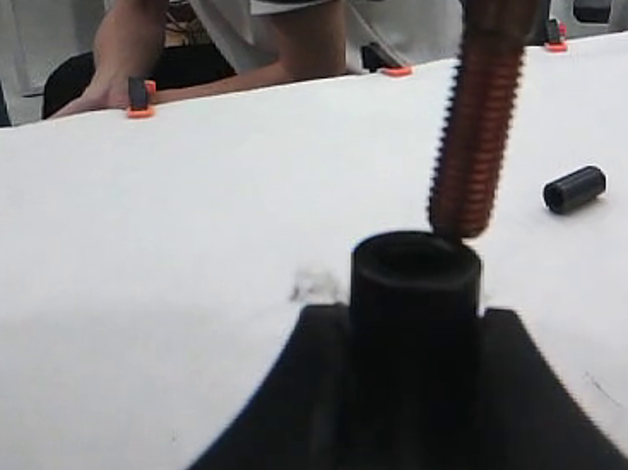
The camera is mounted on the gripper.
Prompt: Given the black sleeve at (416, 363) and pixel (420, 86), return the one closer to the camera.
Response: The black sleeve at (416, 363) is the nearer one.

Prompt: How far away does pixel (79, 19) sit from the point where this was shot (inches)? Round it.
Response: The depth is 125 inches.

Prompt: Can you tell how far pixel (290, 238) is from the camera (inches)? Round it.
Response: About 17 inches.

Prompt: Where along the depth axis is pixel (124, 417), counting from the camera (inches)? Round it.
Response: Depth: 13 inches.

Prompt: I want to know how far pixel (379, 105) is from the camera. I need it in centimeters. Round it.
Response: It's roughly 59 centimeters from the lens.

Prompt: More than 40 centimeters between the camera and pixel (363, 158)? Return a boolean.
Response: True

